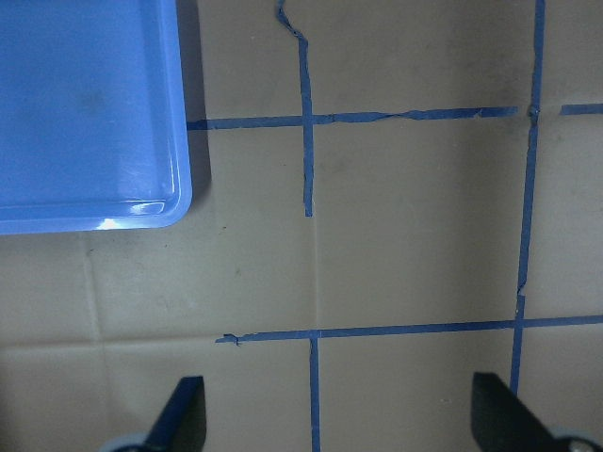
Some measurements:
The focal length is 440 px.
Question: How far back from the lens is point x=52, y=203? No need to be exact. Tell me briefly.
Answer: 465 mm from the camera.

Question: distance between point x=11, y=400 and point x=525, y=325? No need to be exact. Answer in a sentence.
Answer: It's about 611 mm.

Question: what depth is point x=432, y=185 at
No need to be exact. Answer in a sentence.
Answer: Point x=432, y=185 sits about 471 mm away.

